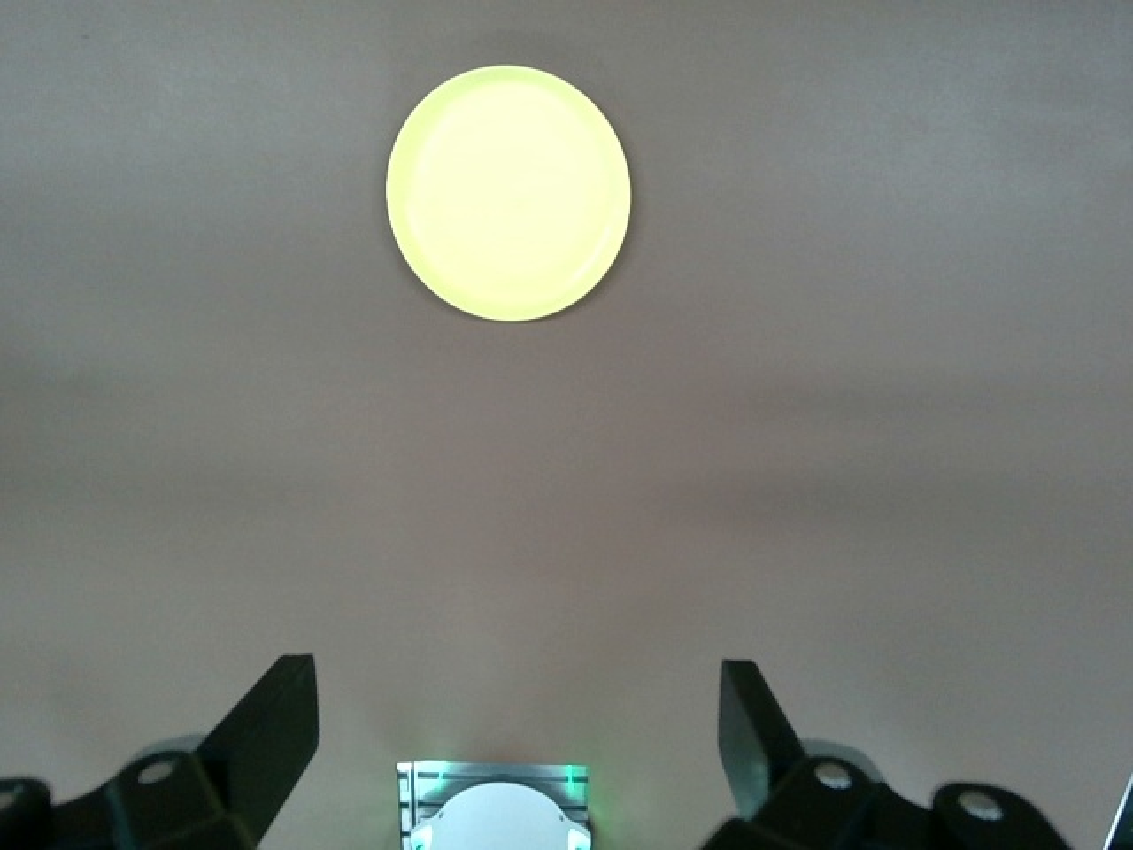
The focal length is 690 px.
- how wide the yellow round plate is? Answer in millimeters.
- My estimate is 186 mm.
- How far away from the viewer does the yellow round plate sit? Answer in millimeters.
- I'd estimate 534 mm.
